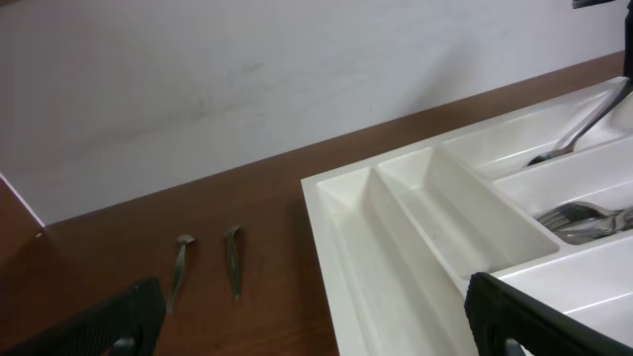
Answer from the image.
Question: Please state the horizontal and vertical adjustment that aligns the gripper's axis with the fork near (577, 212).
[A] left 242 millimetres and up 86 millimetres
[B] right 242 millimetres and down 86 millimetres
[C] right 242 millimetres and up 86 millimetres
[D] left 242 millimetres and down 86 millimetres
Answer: [B]

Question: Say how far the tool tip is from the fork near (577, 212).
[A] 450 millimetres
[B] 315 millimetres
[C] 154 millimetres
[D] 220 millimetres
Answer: [B]

